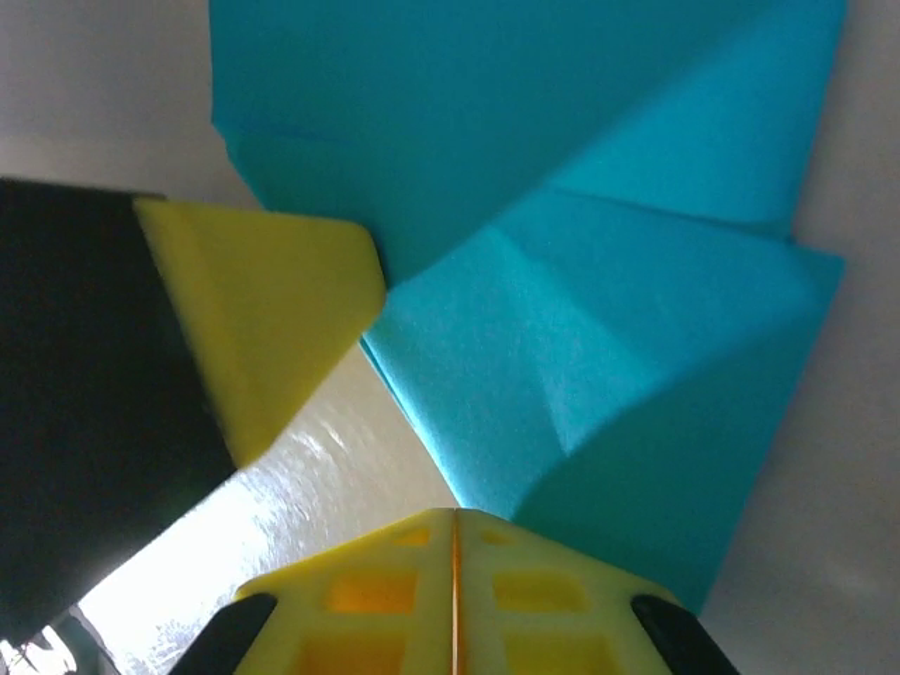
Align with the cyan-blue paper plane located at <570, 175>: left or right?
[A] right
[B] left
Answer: A
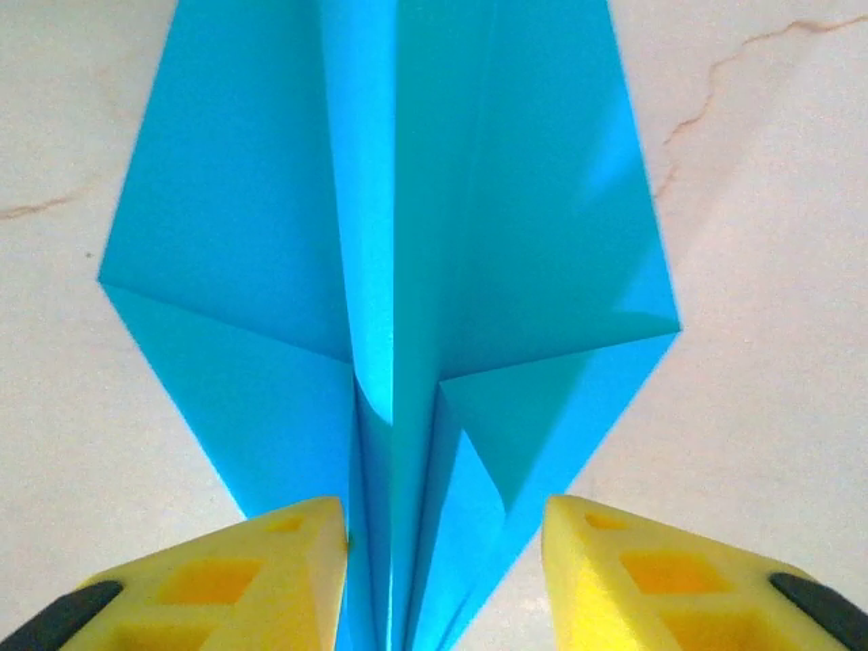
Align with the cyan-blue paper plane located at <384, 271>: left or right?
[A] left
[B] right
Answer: A
